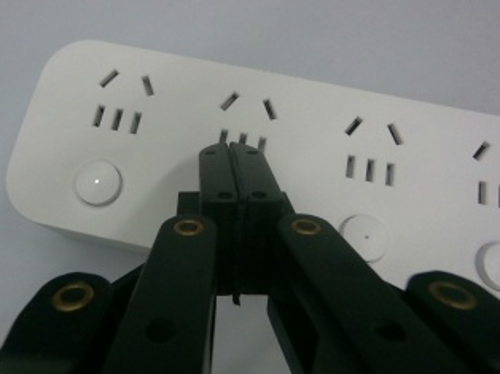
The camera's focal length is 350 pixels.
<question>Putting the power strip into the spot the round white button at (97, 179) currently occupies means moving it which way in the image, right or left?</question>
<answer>left</answer>
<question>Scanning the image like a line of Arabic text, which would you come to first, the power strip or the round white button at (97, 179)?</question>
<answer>the power strip</answer>
